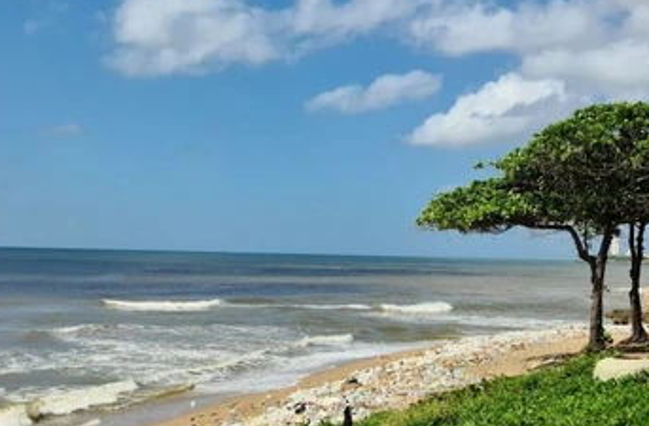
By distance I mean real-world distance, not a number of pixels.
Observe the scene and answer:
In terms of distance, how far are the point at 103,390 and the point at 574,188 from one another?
41.6 feet

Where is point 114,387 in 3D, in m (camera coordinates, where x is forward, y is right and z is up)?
(23.98, -5.39, -4.47)

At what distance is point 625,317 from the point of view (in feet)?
130

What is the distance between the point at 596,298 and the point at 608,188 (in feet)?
9.34

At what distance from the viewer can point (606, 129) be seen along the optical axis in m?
19.3

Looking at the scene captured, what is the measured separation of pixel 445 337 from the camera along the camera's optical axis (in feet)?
128

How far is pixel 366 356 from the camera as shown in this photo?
31992mm

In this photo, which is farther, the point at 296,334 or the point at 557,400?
the point at 296,334

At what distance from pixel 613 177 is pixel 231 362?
47.5ft

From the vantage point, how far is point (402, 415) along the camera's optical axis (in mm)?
15016

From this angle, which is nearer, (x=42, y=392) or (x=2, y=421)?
(x=2, y=421)

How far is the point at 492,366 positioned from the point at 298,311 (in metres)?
30.4

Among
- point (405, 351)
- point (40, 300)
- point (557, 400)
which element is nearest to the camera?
point (557, 400)

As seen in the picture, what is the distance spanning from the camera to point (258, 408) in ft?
68.2

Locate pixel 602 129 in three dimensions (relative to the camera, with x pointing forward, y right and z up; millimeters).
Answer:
(19221, 5984, 1788)

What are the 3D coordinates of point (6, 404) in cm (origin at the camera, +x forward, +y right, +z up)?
(2208, -747, -449)

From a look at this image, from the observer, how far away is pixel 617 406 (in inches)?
456

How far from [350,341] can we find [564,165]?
19067mm

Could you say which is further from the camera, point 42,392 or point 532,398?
point 42,392

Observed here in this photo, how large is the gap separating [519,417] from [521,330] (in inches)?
1234

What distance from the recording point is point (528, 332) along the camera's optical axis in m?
39.4

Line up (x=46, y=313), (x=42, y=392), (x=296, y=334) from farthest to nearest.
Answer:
(x=46, y=313) > (x=296, y=334) > (x=42, y=392)

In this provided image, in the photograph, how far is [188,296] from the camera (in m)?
73.4
